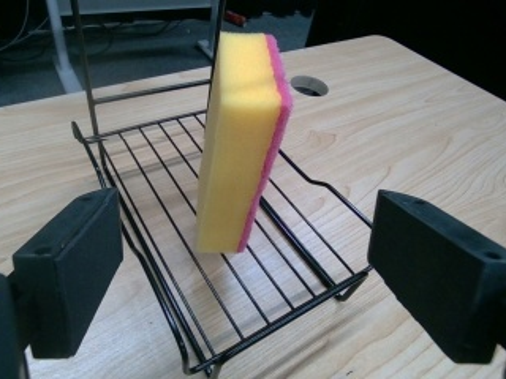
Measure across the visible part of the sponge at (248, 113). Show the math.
Actual size ≈ 12.6 cm
Opposite edges: (225, 251), (262, 33)
Apparent size = √((262 − 225)² + (251 − 33)²) = 221 px
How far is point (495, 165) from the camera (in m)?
0.37
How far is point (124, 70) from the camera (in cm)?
164.0
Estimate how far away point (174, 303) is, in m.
0.22
